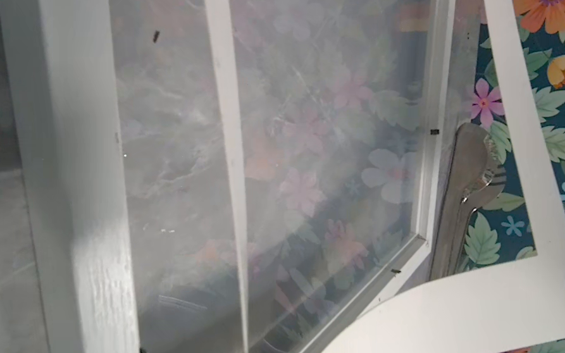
the spot at pixel <227, 321> depth value:
21.6 cm
the spot at pixel <506, 204> depth value:
65.1 cm
the spot at pixel <190, 230> depth value:
18.3 cm
the spot at pixel <495, 307> depth value:
26.4 cm
the spot at pixel <257, 224> depth value:
22.2 cm
the spot at pixel <379, 4> depth value:
29.7 cm
the spot at pixel <99, 196> distance from viewpoint:
11.7 cm
